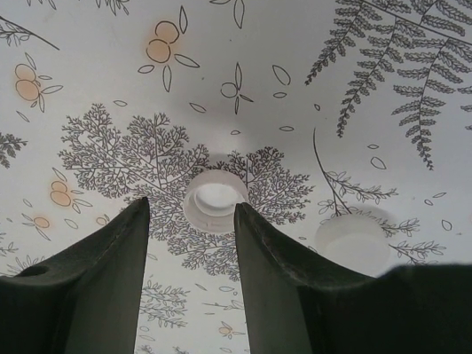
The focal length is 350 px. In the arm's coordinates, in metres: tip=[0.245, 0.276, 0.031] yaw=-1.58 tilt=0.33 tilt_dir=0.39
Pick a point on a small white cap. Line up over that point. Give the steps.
Small white cap: pixel (214, 194)
Going straight down, the gripper lands at: (195, 187)
Offset right in the picture ~ 0.009 m
Offset up in the picture ~ -0.007 m
Picture right, in the arm's axes = (cos(yaw), sin(yaw)) = (cos(-1.58), sin(-1.58)) = (-0.009, -1.000)
Picture up, in the arm's axes = (-sin(yaw), cos(yaw)) = (1.000, -0.009)
Move = offset right * picture right + offset up * picture up = 0.009 * (-0.009, -1.000) + (-0.007) * (1.000, -0.009) = (-0.007, -0.009) m
Goal = tip + move = (0.245, 0.276) + (-0.007, -0.009) = (0.238, 0.267) m
Distance to move = sqrt((-0.007)**2 + (-0.009)**2) = 0.011 m
Lined up already (within 0.02 m)? 0.011 < 0.02, so yes
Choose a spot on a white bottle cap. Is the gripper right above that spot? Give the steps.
White bottle cap: pixel (350, 239)
Going straight down, the gripper lands at: (195, 187)
Offset right in the picture ~ 0.072 m
Offset up in the picture ~ -0.019 m
Picture right, in the arm's axes = (cos(yaw), sin(yaw)) = (cos(-1.58), sin(-1.58)) = (-0.009, -1.000)
Picture up, in the arm's axes = (-sin(yaw), cos(yaw)) = (1.000, -0.009)
Move = offset right * picture right + offset up * picture up = 0.072 * (-0.009, -1.000) + (-0.019) * (1.000, -0.009) = (-0.020, -0.072) m
Goal = tip + move = (0.245, 0.276) + (-0.020, -0.072) = (0.225, 0.204) m
Distance to move = sqrt((-0.020)**2 + (-0.072)**2) = 0.075 m
Lined up (within 0.02 m)? 0.075 >= 0.02, so no
